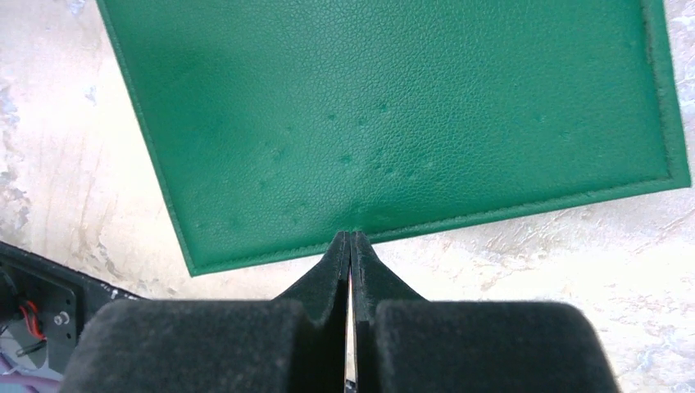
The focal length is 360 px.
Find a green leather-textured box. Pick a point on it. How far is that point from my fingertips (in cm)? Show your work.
Where the fingertips would meet: at (350, 238), depth ≈ 15.0 cm
Green leather-textured box: at (394, 119), depth ≈ 14.3 cm
Ahead = object depth - fingertip depth = 14.3 - 15.0 = -0.7 cm
Right of the fingertips ≈ 1.8 cm
Down from the fingertips ≈ -4.9 cm
Distance = √(ahead² + right² + down²) = √((-0.7)² + 1.8² + (-4.9)²) = 5.3 cm
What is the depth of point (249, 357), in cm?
3.1
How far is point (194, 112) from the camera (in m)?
0.171
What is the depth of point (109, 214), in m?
0.328
